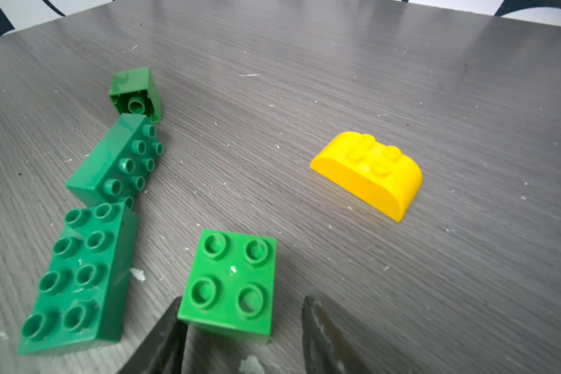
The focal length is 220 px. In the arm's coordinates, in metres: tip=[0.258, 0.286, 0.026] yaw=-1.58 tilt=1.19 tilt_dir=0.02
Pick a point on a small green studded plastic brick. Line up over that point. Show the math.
Small green studded plastic brick: at (75, 319)
Where the gripper would land: (249, 306)
Offset right in the image ≈ -0.073 m
Offset up in the image ≈ -0.007 m
Image right, in the arm's axes = (cos(yaw), sin(yaw)) = (cos(-1.58), sin(-1.58)) = (-0.009, -1.000)
Image up, in the arm's axes = (-sin(yaw), cos(yaw)) = (1.000, -0.009)
Move = offset right · image right + offset up · image up = -0.073 · (-0.009, -1.000) + (-0.007) · (1.000, -0.009) = (-0.006, 0.073) m
Target = tip + move = (0.258, 0.286) + (-0.006, 0.073) = (0.252, 0.359) m
Distance to move = √((-0.006)² + 0.073²) = 0.073 m
Lined up already (within 0.02 m)? 0.073 ≥ 0.02, so no
